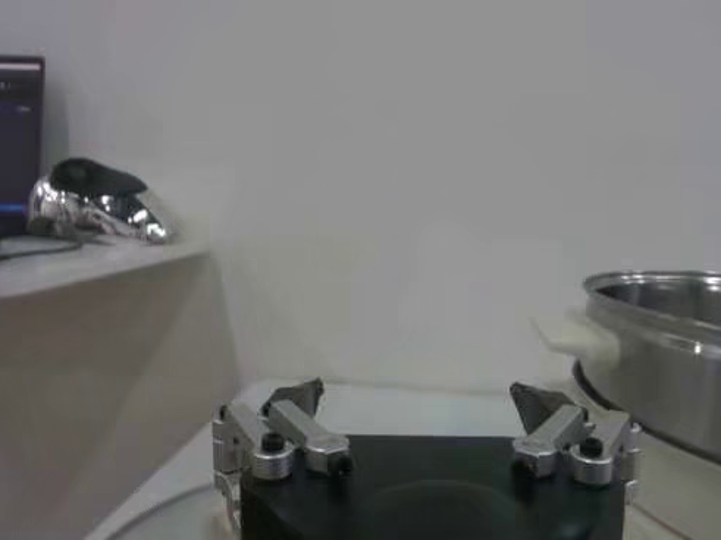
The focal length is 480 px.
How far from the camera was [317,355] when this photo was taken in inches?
29.20

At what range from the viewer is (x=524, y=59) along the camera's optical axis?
24.66 inches

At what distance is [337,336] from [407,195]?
0.234 meters

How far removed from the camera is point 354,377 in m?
0.733

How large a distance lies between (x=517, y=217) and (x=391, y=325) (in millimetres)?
237

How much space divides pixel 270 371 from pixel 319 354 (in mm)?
85

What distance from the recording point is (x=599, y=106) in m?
0.615

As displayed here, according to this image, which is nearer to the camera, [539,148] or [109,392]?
[539,148]

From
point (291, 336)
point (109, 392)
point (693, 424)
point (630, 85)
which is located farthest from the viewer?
point (109, 392)

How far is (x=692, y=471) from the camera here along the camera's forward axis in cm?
25.1

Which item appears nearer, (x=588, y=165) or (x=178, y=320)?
(x=588, y=165)

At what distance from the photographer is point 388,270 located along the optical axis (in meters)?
0.699

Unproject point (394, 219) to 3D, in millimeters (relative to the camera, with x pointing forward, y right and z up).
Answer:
(687, 49, 72)

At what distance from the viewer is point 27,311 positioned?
82.8cm

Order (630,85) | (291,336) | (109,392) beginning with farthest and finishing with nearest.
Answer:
(109,392), (291,336), (630,85)

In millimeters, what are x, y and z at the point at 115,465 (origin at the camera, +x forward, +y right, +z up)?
(853, -417, -334)

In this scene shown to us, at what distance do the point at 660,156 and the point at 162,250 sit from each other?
0.666 metres

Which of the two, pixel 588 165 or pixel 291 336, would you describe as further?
pixel 291 336

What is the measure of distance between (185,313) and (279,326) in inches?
6.01

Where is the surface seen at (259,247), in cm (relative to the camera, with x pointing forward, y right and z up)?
(73.0, -14.8, 3.4)

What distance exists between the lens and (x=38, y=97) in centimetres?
73.6

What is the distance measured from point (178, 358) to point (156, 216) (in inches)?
9.34

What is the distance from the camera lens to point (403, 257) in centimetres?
69.2
